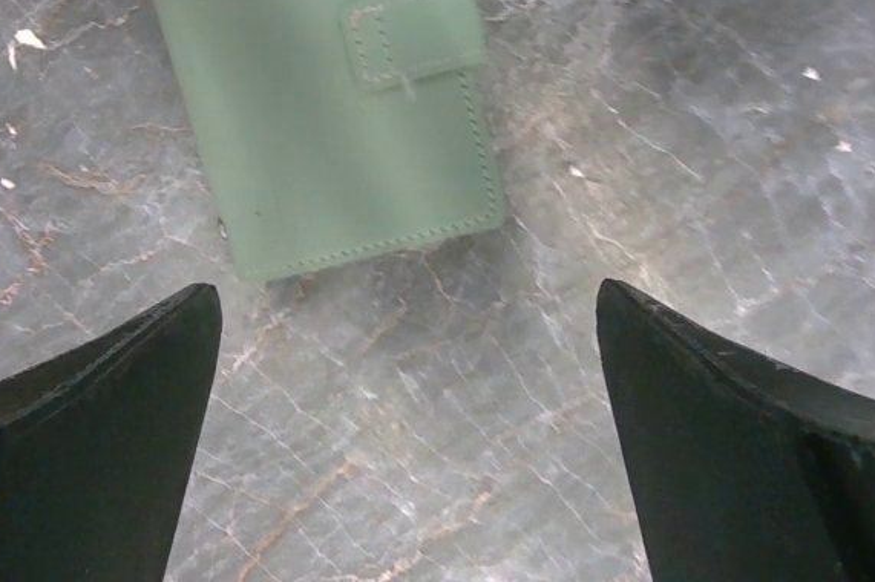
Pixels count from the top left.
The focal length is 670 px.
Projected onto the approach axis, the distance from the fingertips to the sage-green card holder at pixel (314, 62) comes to 5.8 cm.
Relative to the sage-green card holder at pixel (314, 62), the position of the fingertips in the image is lower.
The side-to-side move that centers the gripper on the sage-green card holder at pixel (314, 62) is 2.3 cm to the left.
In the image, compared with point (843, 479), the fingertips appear higher.
